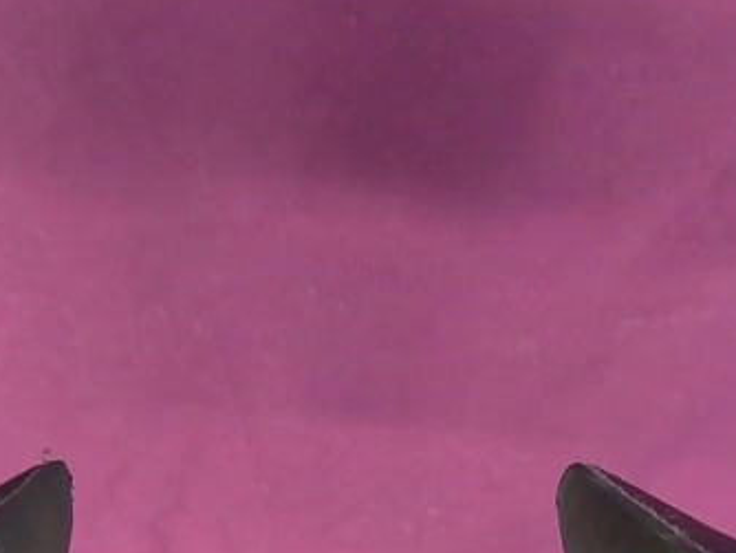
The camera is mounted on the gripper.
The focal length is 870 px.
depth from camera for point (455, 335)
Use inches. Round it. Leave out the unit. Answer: 8
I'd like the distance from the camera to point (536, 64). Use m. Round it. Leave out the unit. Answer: 0.17
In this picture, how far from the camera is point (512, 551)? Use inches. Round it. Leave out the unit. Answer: 10
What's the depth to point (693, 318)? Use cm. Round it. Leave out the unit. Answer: 20
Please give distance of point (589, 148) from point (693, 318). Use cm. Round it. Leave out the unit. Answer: 5
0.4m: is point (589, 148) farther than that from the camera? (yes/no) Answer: No
